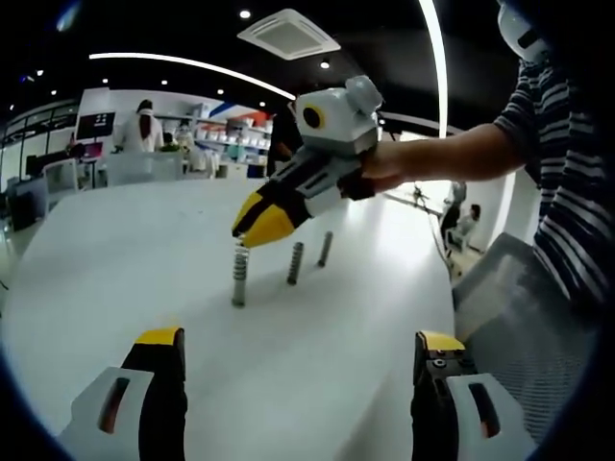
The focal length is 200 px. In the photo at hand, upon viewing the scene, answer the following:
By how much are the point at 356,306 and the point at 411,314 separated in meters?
0.086

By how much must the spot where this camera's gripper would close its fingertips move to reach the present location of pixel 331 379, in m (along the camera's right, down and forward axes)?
(0.019, 0.064, 0.027)

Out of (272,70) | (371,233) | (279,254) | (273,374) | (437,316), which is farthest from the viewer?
(272,70)

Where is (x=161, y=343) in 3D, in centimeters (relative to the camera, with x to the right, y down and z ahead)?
(-6.9, 5.1, 7.1)

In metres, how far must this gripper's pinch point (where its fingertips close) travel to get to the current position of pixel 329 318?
0.114

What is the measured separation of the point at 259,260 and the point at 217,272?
0.075 m

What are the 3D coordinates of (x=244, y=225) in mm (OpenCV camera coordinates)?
(-59, -12, 193)

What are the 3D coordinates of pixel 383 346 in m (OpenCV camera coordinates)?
(0.086, 0.118, 0.187)

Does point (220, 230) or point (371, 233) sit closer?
point (220, 230)

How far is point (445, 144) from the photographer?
7.27 inches

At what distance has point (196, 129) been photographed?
147.44 inches

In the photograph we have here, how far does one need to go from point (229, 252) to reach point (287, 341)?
0.645 feet

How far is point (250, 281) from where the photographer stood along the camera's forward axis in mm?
259

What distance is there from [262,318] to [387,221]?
0.751 metres

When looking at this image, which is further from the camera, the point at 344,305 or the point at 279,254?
the point at 279,254

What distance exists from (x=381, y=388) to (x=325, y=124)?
0.247 m

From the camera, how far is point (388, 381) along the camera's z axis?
142 mm

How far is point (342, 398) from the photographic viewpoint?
126mm

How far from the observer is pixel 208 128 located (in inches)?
153.46

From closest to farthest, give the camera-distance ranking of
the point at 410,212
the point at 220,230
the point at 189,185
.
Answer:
the point at 220,230, the point at 189,185, the point at 410,212

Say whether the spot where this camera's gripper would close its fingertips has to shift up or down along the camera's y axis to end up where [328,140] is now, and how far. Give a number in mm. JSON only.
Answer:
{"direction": "up", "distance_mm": 153}

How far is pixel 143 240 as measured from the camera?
0.284 meters

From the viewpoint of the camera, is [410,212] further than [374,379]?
Yes

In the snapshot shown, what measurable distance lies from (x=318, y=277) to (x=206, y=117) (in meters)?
5.111

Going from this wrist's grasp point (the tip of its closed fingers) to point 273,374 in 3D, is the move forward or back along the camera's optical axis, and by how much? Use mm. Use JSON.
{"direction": "forward", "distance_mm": 25}

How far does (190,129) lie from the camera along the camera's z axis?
365.6 centimetres

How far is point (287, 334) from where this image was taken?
0.614 feet
